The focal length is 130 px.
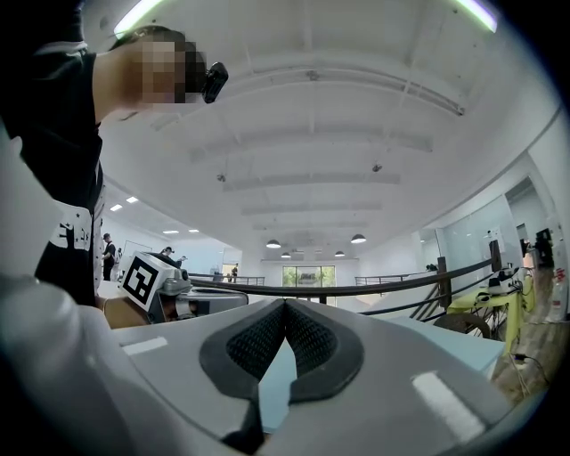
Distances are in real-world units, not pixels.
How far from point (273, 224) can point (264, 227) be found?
0.465 m

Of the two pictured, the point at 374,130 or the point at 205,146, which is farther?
the point at 205,146

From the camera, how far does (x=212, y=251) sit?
5716 millimetres

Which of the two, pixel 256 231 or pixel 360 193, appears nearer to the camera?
pixel 360 193

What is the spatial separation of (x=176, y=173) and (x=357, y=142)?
4201 mm

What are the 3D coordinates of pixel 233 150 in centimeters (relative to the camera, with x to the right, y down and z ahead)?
(-114.4, -172.5, 262.5)

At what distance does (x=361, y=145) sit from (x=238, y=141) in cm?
260.4

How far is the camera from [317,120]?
6.753 feet

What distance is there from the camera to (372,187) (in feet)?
12.201

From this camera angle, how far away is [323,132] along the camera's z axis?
2286 millimetres

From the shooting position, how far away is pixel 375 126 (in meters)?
1.984

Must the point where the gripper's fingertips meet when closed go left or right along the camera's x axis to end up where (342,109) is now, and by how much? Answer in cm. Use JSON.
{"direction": "right", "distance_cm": 100.2}

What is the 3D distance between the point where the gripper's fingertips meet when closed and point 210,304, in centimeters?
11.1

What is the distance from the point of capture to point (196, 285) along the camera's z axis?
1189mm

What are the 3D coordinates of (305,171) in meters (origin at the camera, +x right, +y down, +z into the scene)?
(0.525, -1.560, 3.462)

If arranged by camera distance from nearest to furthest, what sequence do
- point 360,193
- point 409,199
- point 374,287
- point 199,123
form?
point 374,287 → point 199,123 → point 409,199 → point 360,193

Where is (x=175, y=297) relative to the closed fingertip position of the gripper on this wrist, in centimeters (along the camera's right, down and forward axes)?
(-14.3, 4.1, 3.4)

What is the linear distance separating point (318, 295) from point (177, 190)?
13.006 ft

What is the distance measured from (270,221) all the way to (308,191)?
2.201 m

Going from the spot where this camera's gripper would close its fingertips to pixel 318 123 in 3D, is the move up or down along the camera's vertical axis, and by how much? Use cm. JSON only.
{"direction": "up", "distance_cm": 204.0}

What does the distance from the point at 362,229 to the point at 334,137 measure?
4991 millimetres

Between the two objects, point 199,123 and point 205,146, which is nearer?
point 199,123

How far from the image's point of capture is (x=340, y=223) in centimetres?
579.4

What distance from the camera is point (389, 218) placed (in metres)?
4.113

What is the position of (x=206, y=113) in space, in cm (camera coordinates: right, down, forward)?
(-138.7, -201.9, 171.4)

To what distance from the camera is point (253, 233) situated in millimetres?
6452

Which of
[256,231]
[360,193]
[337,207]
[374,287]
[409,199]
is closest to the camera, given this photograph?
[374,287]
